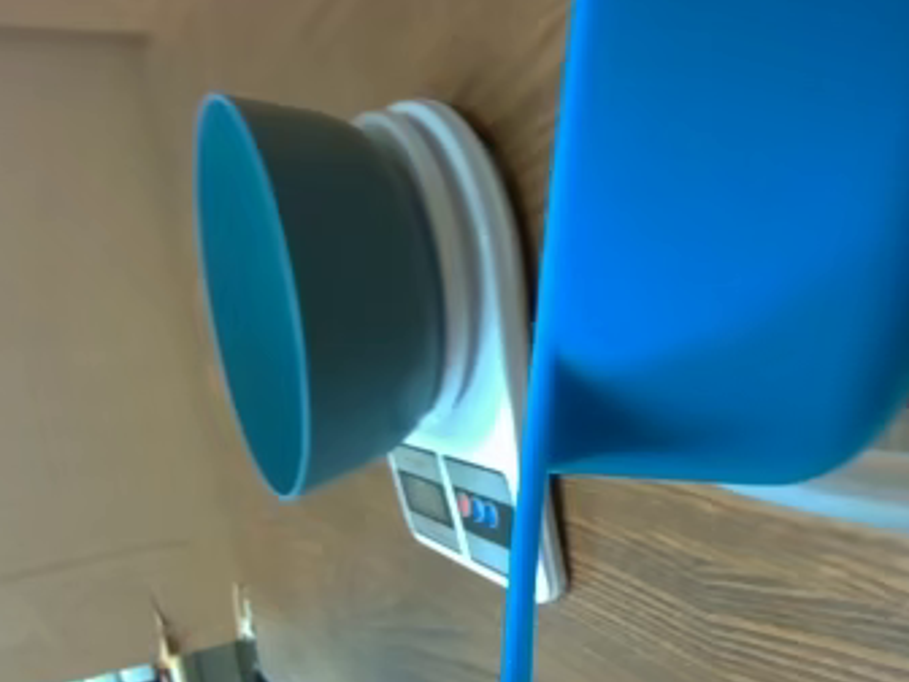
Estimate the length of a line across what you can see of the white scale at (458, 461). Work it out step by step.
Real size ≈ 21.5 cm
Edges: (430, 101), (478, 572)
Size in the image = sqrt((478 - 430)^2 + (572 - 101)^2) = 473 px
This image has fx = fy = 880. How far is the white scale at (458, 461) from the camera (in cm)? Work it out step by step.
Distance = focal length * real size / size in the image = 880 * 21.5 / 473 = 40.0 cm
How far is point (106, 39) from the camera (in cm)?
103.1
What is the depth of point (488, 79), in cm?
36.4
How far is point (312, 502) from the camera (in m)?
0.76
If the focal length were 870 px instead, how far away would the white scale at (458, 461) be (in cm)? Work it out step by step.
Distance = focal length * real size / size in the image = 870 * 21.5 / 473 = 39.5 cm
